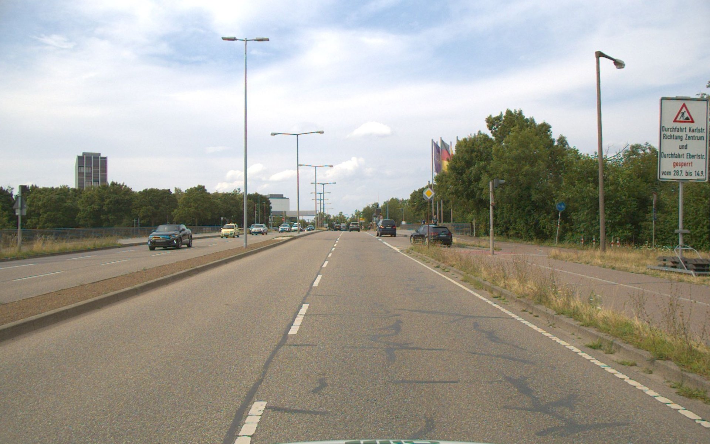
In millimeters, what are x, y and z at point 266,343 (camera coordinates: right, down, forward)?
(-1203, 1514, 7591)

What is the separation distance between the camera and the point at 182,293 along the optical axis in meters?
12.6

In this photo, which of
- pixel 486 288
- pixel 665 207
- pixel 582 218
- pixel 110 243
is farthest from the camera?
pixel 110 243

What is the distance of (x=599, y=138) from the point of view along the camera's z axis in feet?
77.6

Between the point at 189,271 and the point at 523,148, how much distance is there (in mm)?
31859

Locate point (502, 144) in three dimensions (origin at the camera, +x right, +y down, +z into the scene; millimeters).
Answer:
(10421, -5138, 43894)

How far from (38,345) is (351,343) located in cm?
387

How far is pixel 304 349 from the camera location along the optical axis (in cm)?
727

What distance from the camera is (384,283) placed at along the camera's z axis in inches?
584

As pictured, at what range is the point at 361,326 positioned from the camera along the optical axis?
352 inches

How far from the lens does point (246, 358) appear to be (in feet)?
22.3

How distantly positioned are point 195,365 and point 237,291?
659 centimetres

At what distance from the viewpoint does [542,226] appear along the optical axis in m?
44.5

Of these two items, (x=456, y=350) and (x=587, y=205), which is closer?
(x=456, y=350)

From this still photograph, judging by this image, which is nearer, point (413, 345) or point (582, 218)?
point (413, 345)

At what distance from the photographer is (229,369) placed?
21.2ft

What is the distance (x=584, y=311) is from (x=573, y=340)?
3.41ft

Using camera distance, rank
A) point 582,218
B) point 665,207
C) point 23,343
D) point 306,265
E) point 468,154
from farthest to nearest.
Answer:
1. point 468,154
2. point 582,218
3. point 665,207
4. point 306,265
5. point 23,343

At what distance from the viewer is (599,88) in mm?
23709

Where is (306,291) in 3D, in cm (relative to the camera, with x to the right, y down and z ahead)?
(-121, 153, 1323)

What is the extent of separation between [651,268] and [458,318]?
8.94 m

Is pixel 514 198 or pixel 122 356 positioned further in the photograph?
pixel 514 198

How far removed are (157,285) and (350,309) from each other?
17.1 feet
